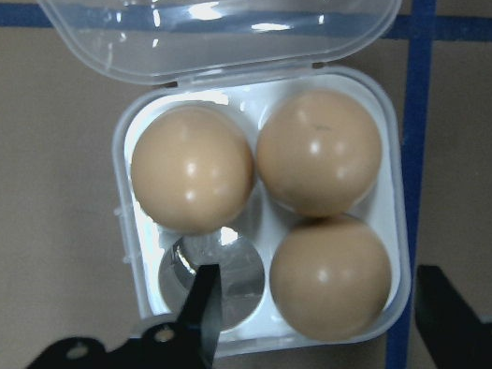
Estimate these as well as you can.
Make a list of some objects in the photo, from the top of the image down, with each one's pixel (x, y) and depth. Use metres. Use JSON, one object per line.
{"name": "brown egg", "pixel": [320, 152], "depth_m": 0.130}
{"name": "brown egg", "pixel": [192, 171], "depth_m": 0.133}
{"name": "brown egg", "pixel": [330, 278], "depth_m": 0.137}
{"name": "clear plastic egg container", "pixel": [256, 325], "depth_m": 0.168}

